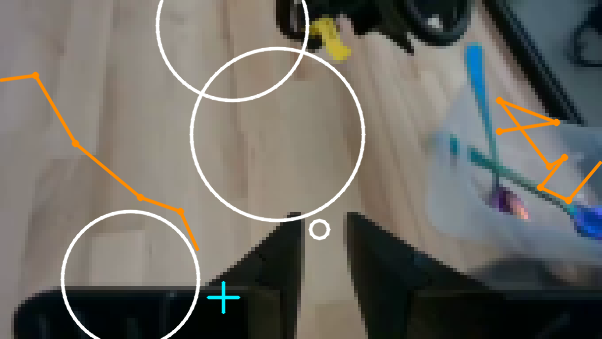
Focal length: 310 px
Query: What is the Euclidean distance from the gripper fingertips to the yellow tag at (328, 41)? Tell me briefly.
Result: The Euclidean distance from the gripper fingertips to the yellow tag at (328, 41) is 190 millimeters.
